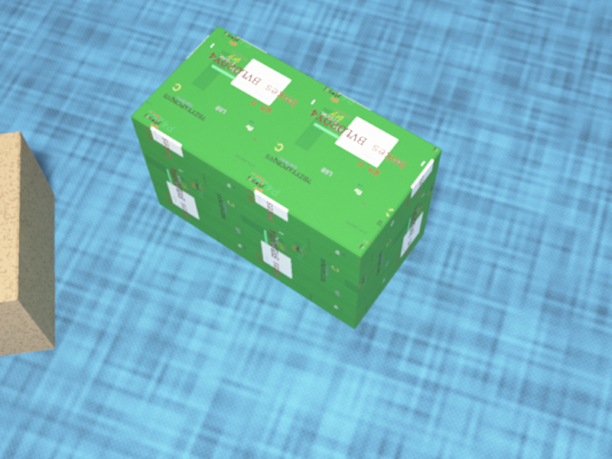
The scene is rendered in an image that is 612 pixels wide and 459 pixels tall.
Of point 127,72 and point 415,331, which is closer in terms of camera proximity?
point 415,331

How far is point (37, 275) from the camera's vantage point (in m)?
0.393

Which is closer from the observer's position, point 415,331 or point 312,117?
point 312,117

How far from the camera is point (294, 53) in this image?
48.8 cm

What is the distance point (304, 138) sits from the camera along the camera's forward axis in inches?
14.46

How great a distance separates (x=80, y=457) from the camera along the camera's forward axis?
15.06 inches

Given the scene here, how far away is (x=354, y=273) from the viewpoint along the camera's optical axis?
357 mm

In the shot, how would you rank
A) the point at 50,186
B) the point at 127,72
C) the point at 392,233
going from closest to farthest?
the point at 392,233
the point at 50,186
the point at 127,72

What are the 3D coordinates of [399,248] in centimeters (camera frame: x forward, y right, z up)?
(39.8, 4.3, -0.9)

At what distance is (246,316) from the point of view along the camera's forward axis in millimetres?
413

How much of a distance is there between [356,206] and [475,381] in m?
0.107

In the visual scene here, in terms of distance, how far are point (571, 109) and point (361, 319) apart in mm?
168

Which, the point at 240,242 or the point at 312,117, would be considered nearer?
the point at 312,117

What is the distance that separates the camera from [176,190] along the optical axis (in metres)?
0.411

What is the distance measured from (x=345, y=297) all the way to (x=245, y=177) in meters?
0.072

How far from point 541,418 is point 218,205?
0.173 metres

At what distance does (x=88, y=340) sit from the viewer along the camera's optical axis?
0.409 m

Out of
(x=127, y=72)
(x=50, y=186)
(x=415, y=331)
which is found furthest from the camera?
(x=127, y=72)

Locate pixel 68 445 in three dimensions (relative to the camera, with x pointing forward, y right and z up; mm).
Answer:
(385, -105, -96)

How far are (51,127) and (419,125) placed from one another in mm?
198

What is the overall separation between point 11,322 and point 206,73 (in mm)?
137

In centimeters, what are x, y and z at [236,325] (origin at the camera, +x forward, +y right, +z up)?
(41.1, -3.3, -4.5)

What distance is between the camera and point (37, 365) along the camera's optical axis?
1.323ft
